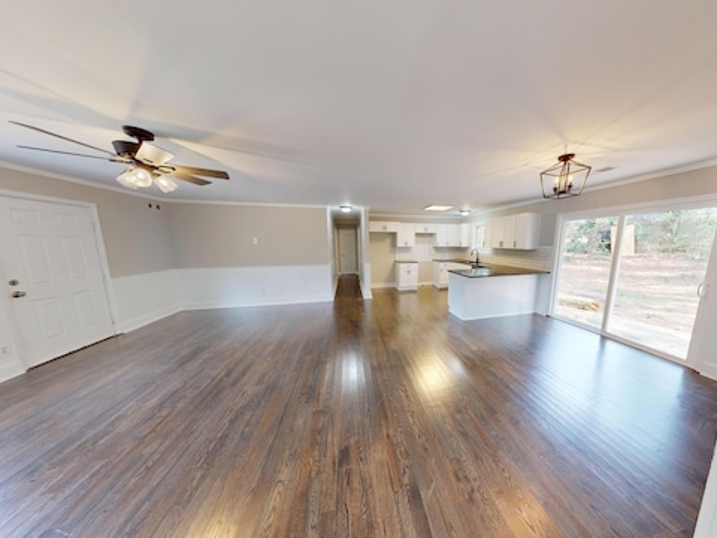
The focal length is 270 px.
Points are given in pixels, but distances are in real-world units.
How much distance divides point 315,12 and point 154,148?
75.3 inches

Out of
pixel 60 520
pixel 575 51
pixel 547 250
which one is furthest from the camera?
pixel 547 250

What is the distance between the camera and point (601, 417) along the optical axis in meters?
1.87

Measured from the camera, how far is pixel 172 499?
5.66 ft

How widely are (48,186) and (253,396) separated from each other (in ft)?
11.8

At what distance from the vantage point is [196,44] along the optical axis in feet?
4.38

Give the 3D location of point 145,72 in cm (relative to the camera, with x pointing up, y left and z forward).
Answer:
(100, 104, 157)

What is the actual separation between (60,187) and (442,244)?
21.6ft

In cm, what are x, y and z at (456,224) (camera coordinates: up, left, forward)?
(115, -273, 678)

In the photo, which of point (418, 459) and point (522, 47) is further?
point (418, 459)

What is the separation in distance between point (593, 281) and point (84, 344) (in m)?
7.11

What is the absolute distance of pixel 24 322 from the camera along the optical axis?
3.59m

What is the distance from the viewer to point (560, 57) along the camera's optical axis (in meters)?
1.13

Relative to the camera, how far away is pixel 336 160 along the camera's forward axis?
274cm

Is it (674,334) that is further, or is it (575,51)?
(674,334)

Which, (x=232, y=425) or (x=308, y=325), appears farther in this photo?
(x=308, y=325)

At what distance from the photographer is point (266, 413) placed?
239cm

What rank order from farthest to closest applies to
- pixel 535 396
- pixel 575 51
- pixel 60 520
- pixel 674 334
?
pixel 674 334
pixel 535 396
pixel 60 520
pixel 575 51

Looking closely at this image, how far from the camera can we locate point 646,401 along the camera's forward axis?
1988 millimetres

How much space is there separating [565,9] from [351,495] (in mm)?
2529

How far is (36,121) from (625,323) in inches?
242

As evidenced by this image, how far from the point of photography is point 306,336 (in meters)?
3.98

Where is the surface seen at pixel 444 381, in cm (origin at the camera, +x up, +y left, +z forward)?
(-112, -90, 255)
